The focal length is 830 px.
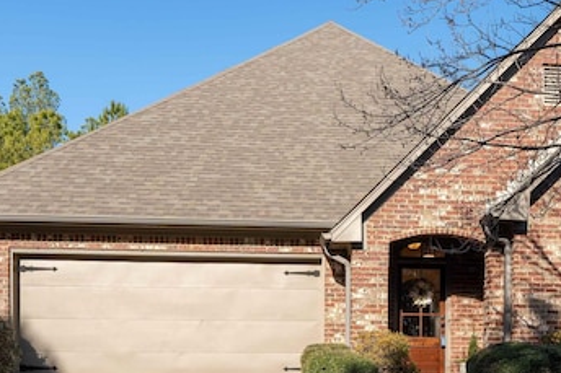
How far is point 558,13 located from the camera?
37.6 feet

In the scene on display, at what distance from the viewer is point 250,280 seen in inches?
564

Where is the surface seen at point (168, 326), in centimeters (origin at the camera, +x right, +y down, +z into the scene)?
(-188, 238, 1421)

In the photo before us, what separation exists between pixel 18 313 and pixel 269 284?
4.19m

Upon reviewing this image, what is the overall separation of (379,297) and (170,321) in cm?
365

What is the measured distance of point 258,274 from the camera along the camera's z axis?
47.0 ft

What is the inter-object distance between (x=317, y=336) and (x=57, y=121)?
29280 mm

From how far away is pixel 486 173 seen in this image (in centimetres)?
1333

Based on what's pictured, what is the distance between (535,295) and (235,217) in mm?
4977

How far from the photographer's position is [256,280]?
564 inches

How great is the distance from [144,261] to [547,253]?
6636mm

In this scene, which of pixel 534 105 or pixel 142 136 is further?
pixel 142 136

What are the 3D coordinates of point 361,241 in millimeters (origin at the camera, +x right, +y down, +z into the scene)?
(1252, 859, 12833)

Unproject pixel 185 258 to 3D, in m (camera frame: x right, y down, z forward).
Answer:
(-1.60, 1.22, 14.22)

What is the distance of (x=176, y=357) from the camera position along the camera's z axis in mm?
14151

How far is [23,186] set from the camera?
47.7ft

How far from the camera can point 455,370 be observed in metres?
14.4

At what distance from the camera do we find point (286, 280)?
1431cm

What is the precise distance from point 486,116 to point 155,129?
21.3 ft

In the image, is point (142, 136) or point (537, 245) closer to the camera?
point (537, 245)
